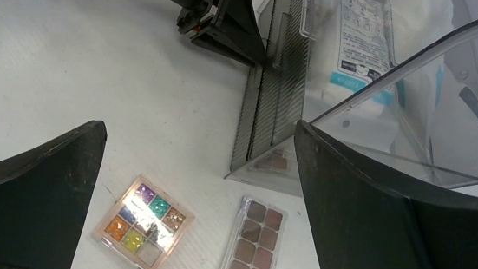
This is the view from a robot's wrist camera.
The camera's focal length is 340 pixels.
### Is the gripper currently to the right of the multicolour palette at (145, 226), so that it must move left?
Yes

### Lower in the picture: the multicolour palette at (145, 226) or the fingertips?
The multicolour palette at (145, 226)

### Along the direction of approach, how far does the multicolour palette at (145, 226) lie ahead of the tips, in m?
0.025

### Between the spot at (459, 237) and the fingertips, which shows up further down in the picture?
The spot at (459, 237)

